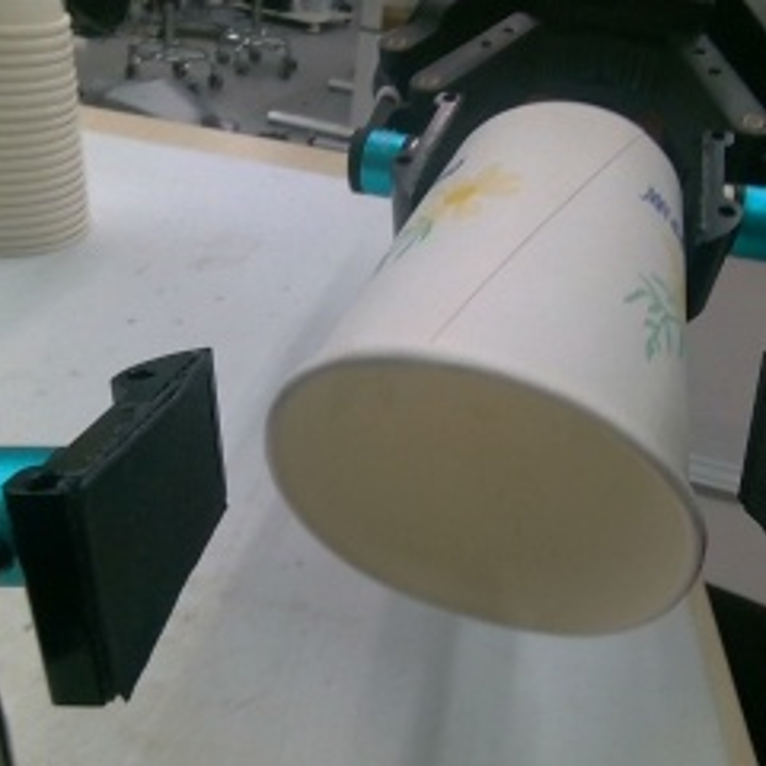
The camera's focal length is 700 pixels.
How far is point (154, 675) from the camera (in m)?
0.171
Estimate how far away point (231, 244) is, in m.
0.376
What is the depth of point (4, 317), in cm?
28.5
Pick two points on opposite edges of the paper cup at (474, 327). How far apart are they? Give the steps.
Physical size: about 8.9 cm
Edges: (463, 143), (492, 621)
Size in pixels = sqrt((492 - 463)^2 + (621 - 143)^2) = 479 px
